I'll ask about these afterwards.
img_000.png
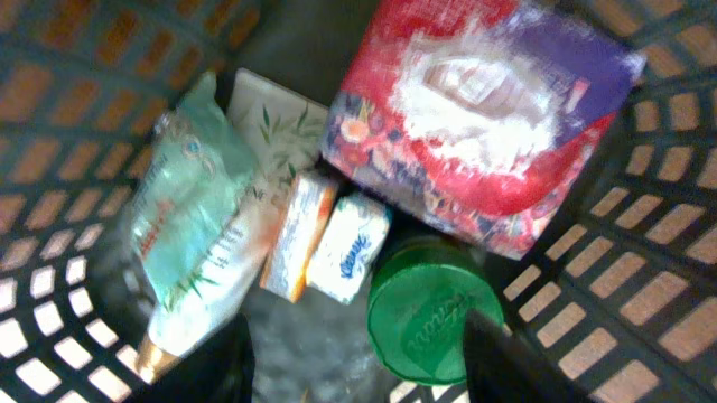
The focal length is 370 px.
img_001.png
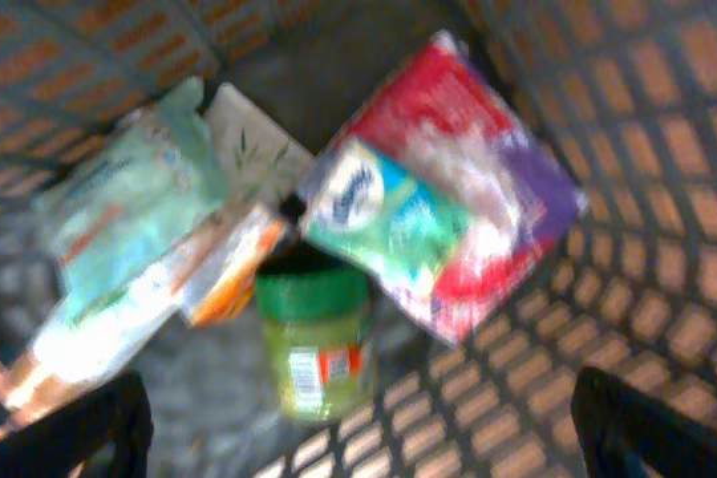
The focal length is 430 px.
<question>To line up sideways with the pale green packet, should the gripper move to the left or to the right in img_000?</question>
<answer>left</answer>
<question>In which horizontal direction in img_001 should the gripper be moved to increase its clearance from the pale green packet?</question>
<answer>right</answer>
